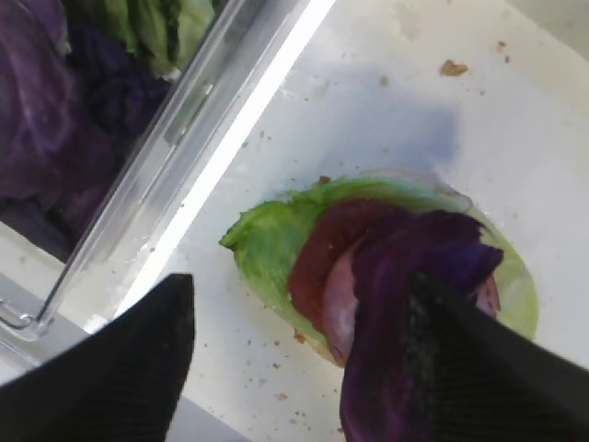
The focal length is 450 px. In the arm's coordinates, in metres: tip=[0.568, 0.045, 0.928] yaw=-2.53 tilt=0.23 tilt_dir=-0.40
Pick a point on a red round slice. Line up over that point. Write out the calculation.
Red round slice: at (346, 220)
Where the gripper would land: (314, 245)
Gap right in the image ≈ 0.012 m
Gap up in the image ≈ 0.010 m
Image right, in the arm's axes = (cos(yaw), sin(yaw)) = (cos(-2.53), sin(-2.53)) = (-0.819, -0.574)
Image up, in the arm's axes = (-sin(yaw), cos(yaw)) = (0.574, -0.819)
Move = gap right · image right + gap up · image up = 0.012 · (-0.819, -0.574) + 0.010 · (0.574, -0.819) = (-0.004, -0.015) m
New position = tip + move = (0.568, 0.045) + (-0.004, -0.015) = (0.564, 0.030) m
Distance to move = √((-0.004)² + (-0.015)²) = 0.016 m
Lined up before moving (within 0.02 m)? 0.016 < 0.02, so yes
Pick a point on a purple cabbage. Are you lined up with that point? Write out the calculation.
Purple cabbage: at (383, 407)
Where the gripper would land: (314, 245)
Gap right in the image ≈ 0.025 m
Gap up in the image ≈ -0.041 m
Image right, in the arm's axes = (cos(yaw), sin(yaw)) = (cos(-2.53), sin(-2.53)) = (-0.819, -0.574)
Image up, in the arm's axes = (-sin(yaw), cos(yaw)) = (0.574, -0.819)
Move = gap right · image right + gap up · image up = 0.025 · (-0.819, -0.574) + (-0.041) · (0.574, -0.819) = (-0.044, 0.019) m
New position = tip + move = (0.568, 0.045) + (-0.044, 0.019) = (0.524, 0.064) m
Distance to move = √((-0.044)² + 0.019²) = 0.048 m
Lined up (within 0.02 m)? 0.048 ≥ 0.02, so no
